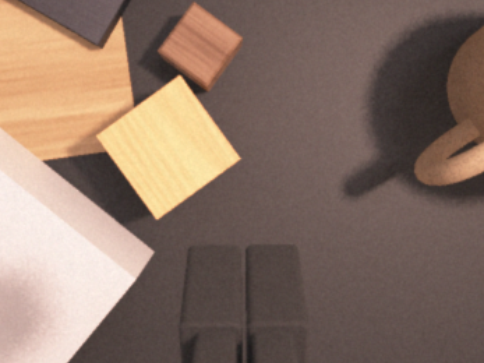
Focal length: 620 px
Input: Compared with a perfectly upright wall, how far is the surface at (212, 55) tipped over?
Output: 90 degrees
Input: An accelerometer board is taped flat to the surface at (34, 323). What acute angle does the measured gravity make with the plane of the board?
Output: 67 degrees
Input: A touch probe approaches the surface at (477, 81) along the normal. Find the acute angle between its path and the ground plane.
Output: 4 degrees
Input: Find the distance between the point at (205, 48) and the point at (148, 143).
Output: 0.05 m
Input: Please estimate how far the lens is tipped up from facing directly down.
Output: 4 degrees
